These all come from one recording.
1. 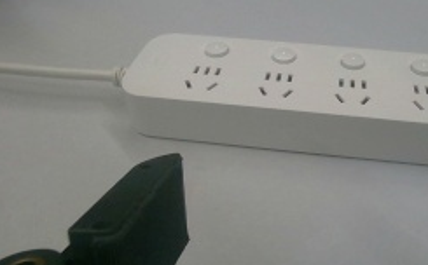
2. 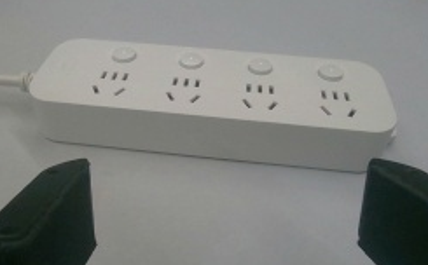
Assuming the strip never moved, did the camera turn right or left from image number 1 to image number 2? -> right
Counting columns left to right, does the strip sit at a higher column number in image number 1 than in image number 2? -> yes
